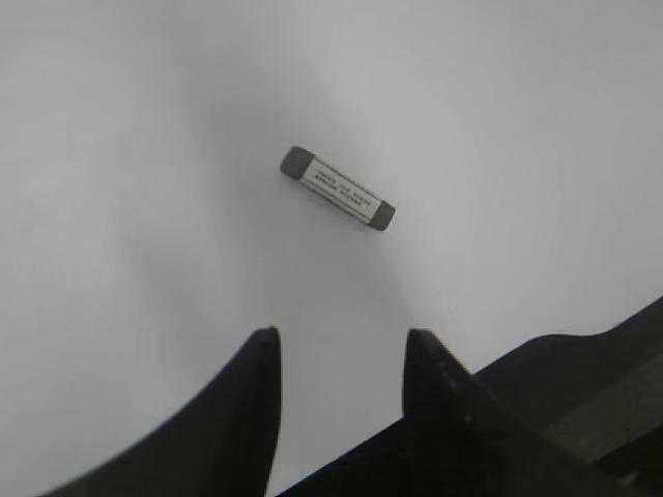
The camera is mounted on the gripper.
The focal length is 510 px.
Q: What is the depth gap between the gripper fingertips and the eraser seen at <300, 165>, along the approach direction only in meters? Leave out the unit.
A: 0.158
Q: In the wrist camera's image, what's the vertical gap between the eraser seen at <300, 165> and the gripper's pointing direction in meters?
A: up: 0.009
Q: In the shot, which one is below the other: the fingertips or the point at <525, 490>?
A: the point at <525, 490>
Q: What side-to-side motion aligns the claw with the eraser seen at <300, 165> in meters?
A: left: 0.020
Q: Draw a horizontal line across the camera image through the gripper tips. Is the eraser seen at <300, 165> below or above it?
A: above
